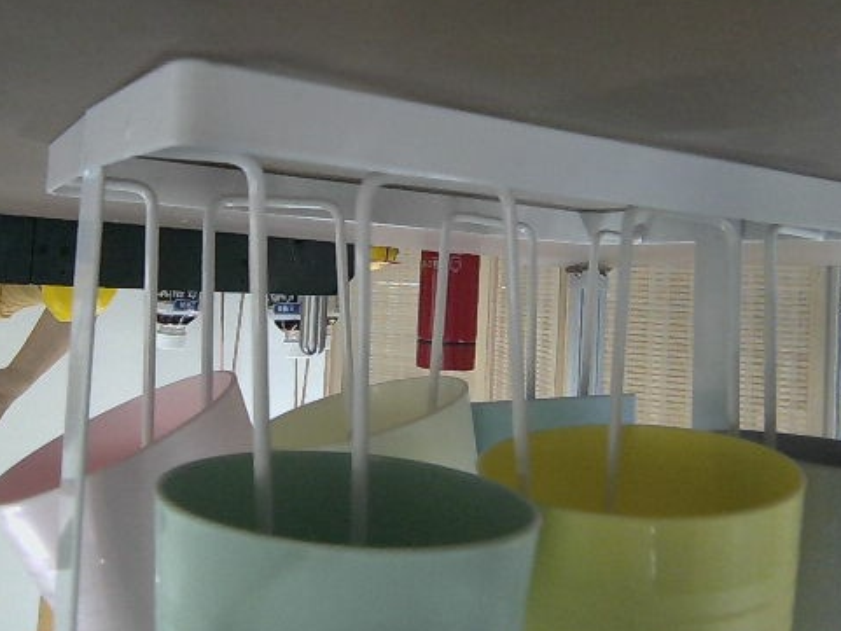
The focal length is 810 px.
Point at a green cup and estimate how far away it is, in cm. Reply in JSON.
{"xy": [350, 565], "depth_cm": 12.5}
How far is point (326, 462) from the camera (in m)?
0.184
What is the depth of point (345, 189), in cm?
29.0
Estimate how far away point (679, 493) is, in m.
0.208
